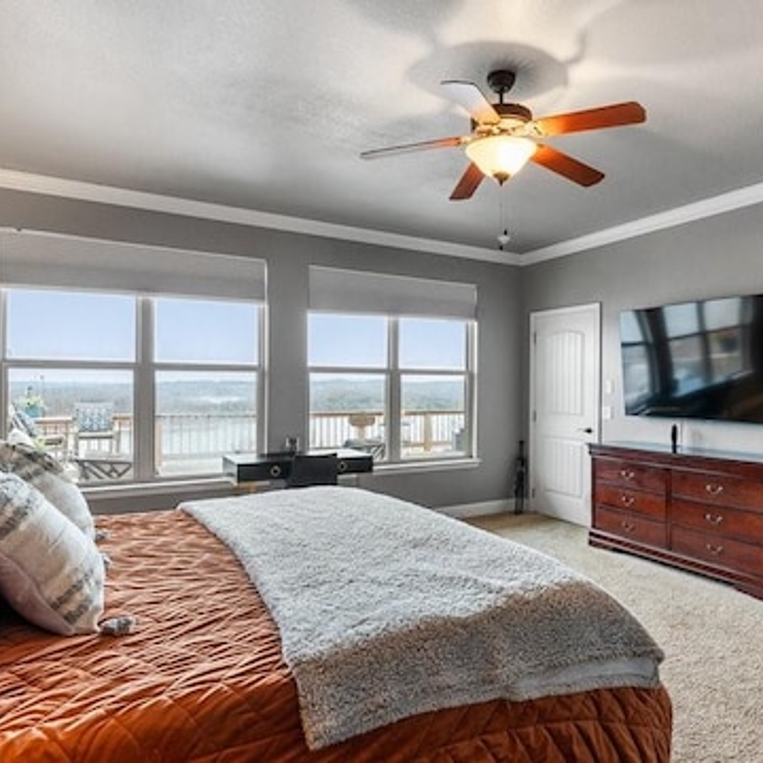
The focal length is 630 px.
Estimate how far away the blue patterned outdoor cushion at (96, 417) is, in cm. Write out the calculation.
Endpoints: (73, 417), (114, 417)
Actual span ≈ 28.4 cm
Apparent span = 114 - 73 = 41 px
Distance = focal length × actual span / apparent span = 630 × 28.4 / 41 = 436.4 cm
